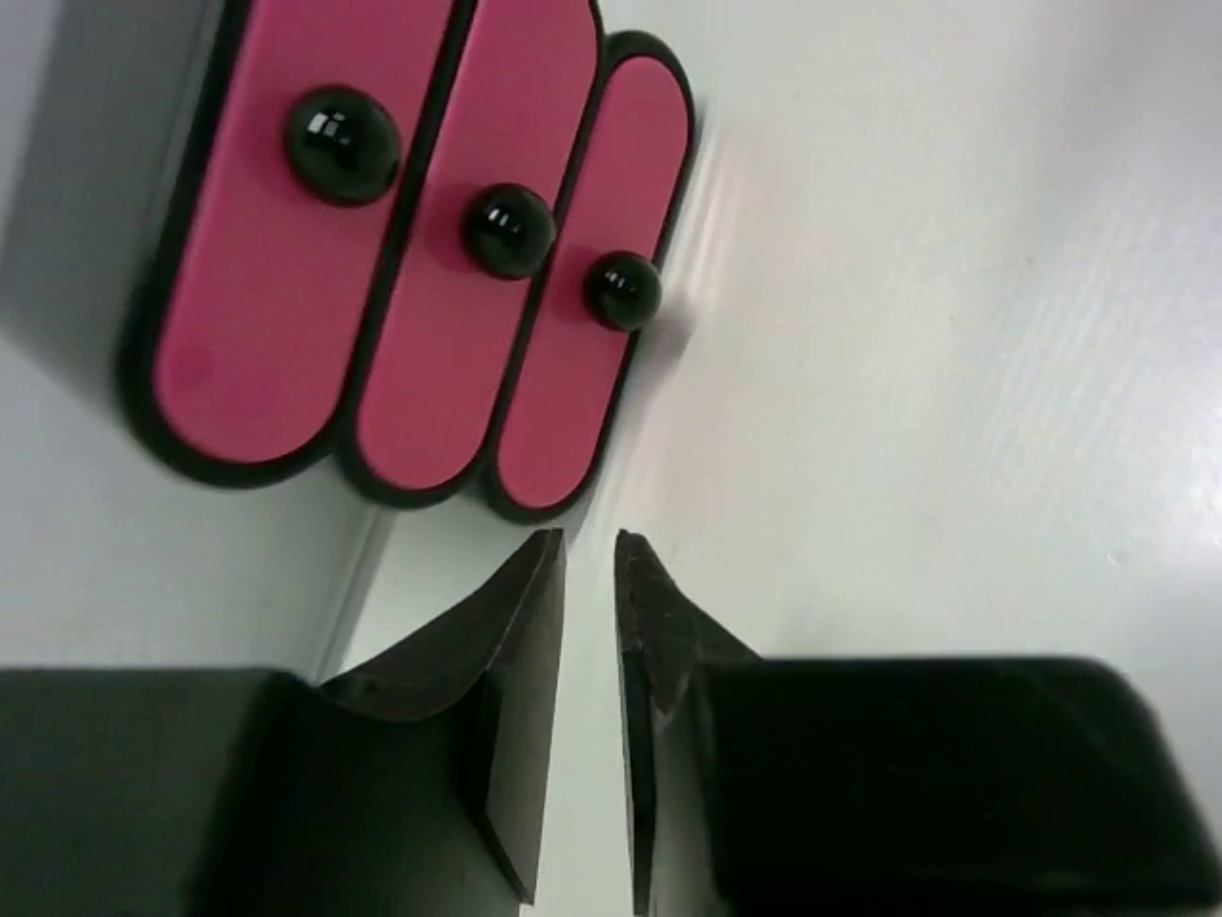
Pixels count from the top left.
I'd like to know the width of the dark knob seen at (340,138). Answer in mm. 28 millimetres or so.
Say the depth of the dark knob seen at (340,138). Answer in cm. 19.0 centimetres from the camera.
